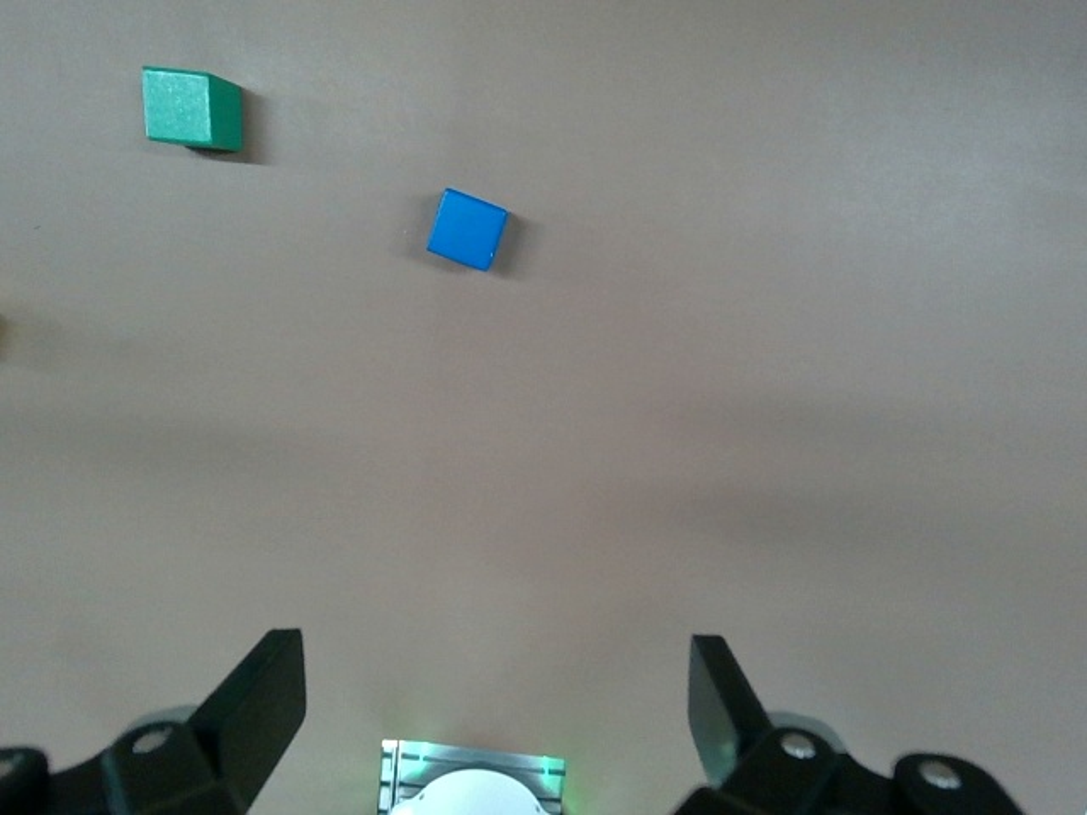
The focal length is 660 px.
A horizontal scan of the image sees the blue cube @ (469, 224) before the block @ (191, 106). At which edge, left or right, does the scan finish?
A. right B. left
B
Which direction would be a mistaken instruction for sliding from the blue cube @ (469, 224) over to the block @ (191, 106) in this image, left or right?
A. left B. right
B
